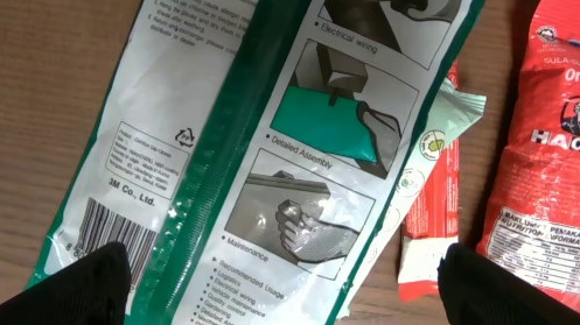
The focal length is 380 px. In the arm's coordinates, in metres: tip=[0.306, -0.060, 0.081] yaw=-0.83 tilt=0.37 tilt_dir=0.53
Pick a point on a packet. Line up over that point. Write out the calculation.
Packet: pixel (567, 228)
Spot straight below the gripper: (267, 199)
Offset right in the image ≈ 0.133 m
Offset up in the image ≈ -0.016 m
Image right, in the arm's axes = (cos(yaw), sin(yaw)) = (cos(-0.83), sin(-0.83)) = (0.675, -0.738)
Image up, in the arm's axes = (-sin(yaw), cos(yaw)) = (0.738, 0.675)
Move = offset right × image right + offset up × image up = 0.133 × (0.675, -0.738) + (-0.016) × (0.738, 0.675) = (0.078, -0.109) m
New position = tip + move = (0.306, -0.060) + (0.078, -0.109) = (0.384, -0.169) m
Distance to move = √(0.078² + (-0.109)²) = 0.134 m
Lined up before moving (within 0.02 m)? 0.134 ≥ 0.02, so no
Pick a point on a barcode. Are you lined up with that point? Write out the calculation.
Barcode: pixel (106, 227)
Spot straight below the gripper: (267, 199)
Offset right in the image ≈ -0.070 m
Offset up in the image ≈ -0.017 m
Image right, in the arm's axes = (cos(yaw), sin(yaw)) = (cos(-0.83), sin(-0.83)) = (0.675, -0.738)
Image up, in the arm's axes = (-sin(yaw), cos(yaw)) = (0.738, 0.675)
Move = offset right × image right + offset up × image up = -0.070 × (0.675, -0.738) + (-0.017) × (0.738, 0.675) = (-0.060, 0.040) m
New position = tip + move = (0.306, -0.060) + (-0.060, 0.040) = (0.246, -0.020) m
Distance to move = √((-0.060)² + 0.040²) = 0.072 m
Lined up (within 0.02 m)? 0.072 ≥ 0.02, so no
